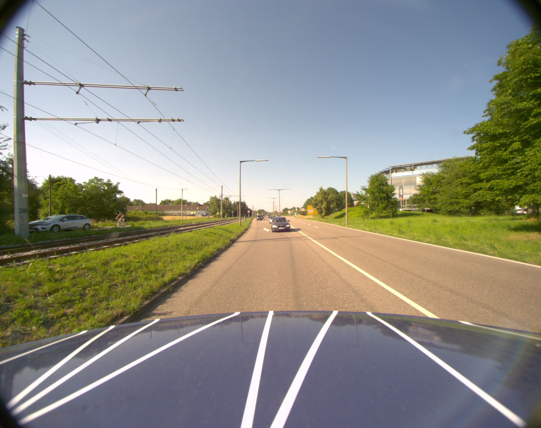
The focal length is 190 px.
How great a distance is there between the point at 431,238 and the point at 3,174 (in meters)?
30.0

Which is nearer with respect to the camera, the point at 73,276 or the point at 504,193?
the point at 73,276

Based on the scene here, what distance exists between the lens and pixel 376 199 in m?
40.0

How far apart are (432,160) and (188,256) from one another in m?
69.5

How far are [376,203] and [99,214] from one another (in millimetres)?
52353

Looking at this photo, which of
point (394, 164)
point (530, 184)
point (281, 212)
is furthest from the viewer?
point (394, 164)

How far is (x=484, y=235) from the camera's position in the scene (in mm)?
10489

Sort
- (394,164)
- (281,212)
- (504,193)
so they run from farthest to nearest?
(394,164), (281,212), (504,193)

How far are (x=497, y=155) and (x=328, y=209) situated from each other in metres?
48.7

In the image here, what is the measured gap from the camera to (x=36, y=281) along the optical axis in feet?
10.3

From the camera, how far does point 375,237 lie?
12.6 metres

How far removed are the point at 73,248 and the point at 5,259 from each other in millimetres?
1990

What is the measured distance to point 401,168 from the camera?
63468mm

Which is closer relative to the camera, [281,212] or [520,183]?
[520,183]

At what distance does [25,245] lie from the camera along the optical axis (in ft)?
28.2

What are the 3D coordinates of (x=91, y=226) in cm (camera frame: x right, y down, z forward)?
(-1692, 99, 1785)

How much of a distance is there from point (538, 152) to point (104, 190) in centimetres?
4724

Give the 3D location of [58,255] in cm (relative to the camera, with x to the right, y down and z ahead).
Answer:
(-717, 131, 639)

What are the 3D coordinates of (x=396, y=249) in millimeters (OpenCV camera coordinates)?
(5568, 1479, 8464)

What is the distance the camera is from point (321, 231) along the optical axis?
18266mm

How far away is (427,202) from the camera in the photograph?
45.6 metres

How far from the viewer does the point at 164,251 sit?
6.57m

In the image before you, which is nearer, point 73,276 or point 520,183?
point 73,276
